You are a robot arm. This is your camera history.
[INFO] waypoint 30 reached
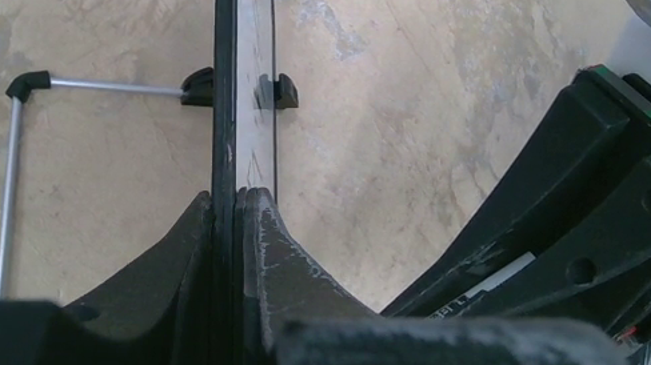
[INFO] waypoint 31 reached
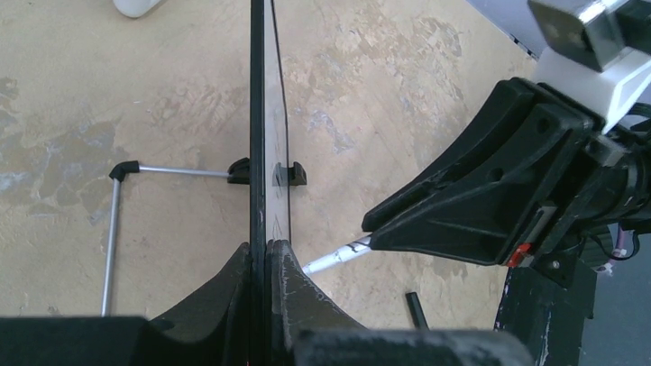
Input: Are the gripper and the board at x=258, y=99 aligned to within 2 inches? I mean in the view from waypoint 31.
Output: yes
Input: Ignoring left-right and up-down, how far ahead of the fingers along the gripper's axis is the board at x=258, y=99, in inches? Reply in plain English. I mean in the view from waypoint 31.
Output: 1.6 inches ahead.
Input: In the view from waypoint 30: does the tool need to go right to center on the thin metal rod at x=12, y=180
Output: no
